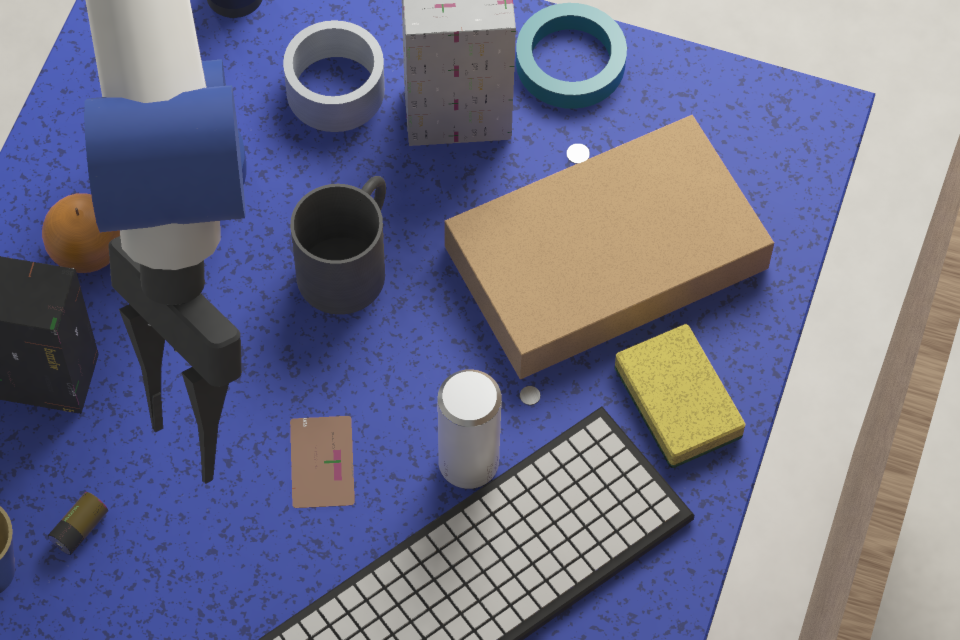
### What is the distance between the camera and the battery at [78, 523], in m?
Maybe 2.14 metres.

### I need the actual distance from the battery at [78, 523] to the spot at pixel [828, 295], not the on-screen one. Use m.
Somewhere around 1.29 metres.

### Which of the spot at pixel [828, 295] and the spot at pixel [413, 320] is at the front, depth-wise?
The spot at pixel [413, 320] is closest.

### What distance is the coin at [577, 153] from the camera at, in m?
Roughly 2.34 metres.

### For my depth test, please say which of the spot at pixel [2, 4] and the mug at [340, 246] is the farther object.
The more distant is the spot at pixel [2, 4].

